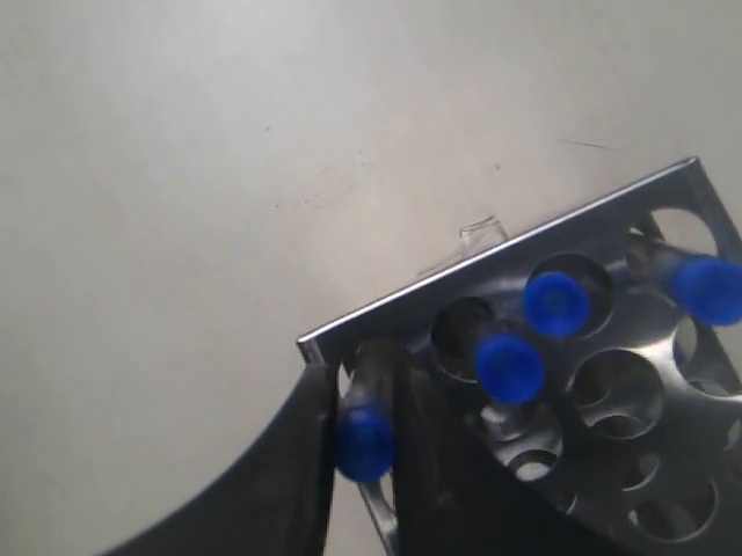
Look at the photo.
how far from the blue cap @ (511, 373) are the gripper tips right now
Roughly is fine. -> It measures 3 cm.
